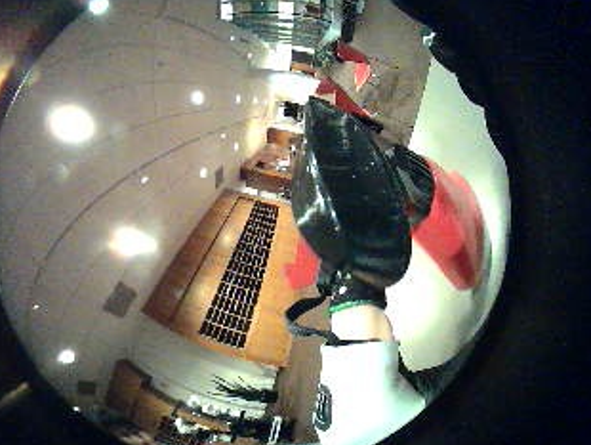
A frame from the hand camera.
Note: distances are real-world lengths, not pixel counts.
Question: Please estimate how far the point at (x=212, y=222) lies from the point at (x=338, y=88).
Answer: About 3.80 m.

Question: Which is the more faraway one, the point at (x=222, y=201) or the point at (x=338, y=88)?
Answer: The point at (x=222, y=201).

Question: Between the point at (x=229, y=310) and the point at (x=212, y=222), which is further from where the shot was taken?
Answer: The point at (x=212, y=222).

